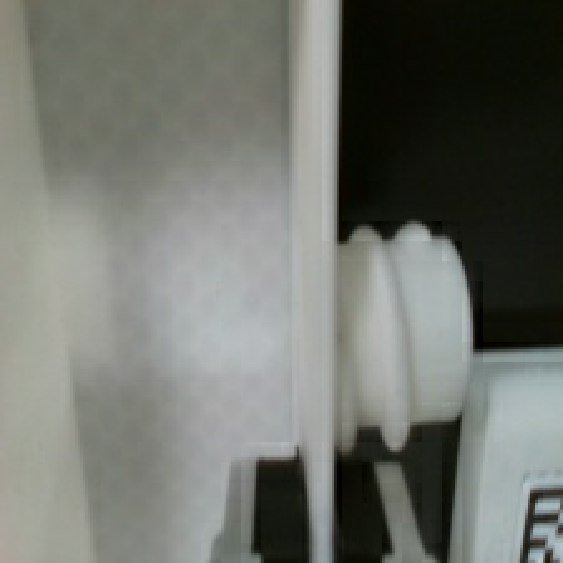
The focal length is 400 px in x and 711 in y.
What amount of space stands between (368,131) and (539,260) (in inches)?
2.09

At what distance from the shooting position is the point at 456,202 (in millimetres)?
105

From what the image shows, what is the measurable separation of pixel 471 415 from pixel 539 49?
0.056 m

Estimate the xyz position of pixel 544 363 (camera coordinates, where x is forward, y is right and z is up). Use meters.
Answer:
(0.108, 0.070, -0.013)

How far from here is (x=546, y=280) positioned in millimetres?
111

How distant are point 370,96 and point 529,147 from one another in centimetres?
4.3

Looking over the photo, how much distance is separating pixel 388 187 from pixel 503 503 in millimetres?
60

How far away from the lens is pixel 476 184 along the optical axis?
0.341 ft

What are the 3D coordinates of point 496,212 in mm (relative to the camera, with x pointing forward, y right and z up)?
(106, 56, 10)

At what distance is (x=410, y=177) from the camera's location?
10.2 cm

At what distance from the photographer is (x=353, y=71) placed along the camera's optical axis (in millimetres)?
96

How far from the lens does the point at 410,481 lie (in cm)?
12.1

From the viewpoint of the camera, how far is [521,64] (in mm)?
99

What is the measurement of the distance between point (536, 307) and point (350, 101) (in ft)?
0.209

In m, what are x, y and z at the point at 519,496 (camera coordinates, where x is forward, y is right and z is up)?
(0.110, 0.065, -0.034)

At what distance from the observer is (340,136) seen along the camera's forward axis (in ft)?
0.325

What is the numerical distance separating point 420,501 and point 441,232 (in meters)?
0.049

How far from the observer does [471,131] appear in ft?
0.332
